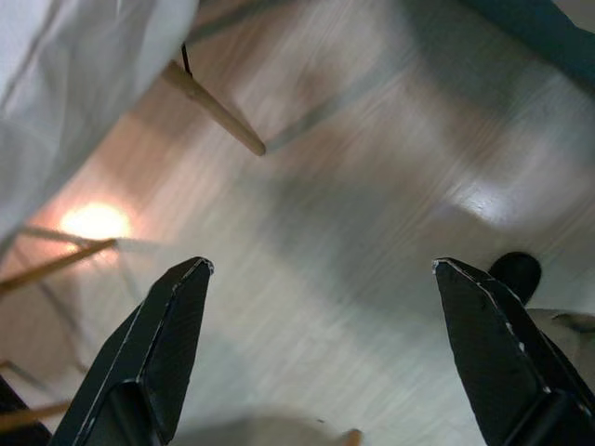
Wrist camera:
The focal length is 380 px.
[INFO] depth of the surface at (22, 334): 92.3 cm
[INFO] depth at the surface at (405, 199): 59.0 cm
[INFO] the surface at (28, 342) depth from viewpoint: 91.7 cm
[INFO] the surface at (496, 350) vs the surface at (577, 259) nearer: the surface at (496, 350)
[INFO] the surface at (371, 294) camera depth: 62.0 cm
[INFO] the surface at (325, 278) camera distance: 64.3 cm
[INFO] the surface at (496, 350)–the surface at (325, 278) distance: 56.8 cm
